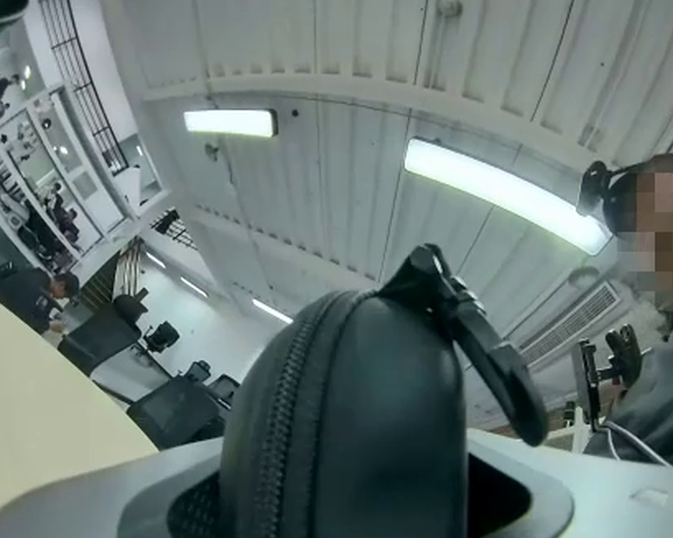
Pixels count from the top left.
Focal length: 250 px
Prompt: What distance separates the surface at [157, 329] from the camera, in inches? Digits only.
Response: 208.4

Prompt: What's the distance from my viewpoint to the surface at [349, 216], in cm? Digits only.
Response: 244.1

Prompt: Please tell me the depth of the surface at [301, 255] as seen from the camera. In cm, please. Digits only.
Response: 325.9

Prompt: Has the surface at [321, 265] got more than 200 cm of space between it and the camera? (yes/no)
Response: yes

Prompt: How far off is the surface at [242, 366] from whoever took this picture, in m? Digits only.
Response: 5.379

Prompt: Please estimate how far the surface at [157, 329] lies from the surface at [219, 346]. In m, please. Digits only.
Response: 1.649

